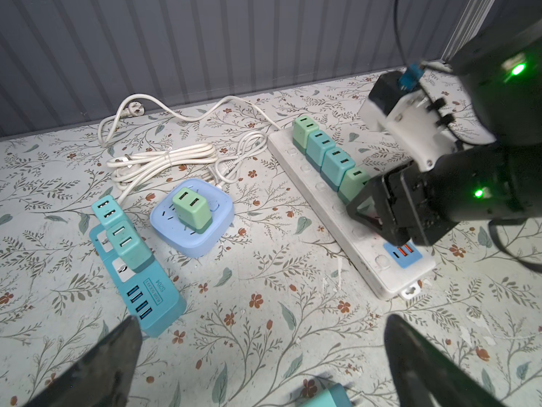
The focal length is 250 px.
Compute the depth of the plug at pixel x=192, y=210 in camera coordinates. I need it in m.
I'd say 0.289 metres.
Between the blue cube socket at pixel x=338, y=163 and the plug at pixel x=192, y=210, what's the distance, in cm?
Just about 19.8 centimetres.
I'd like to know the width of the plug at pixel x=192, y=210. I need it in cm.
That'd be about 5.6 centimetres.
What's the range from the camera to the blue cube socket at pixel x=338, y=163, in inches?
Roughly 13.1 inches from the viewpoint.
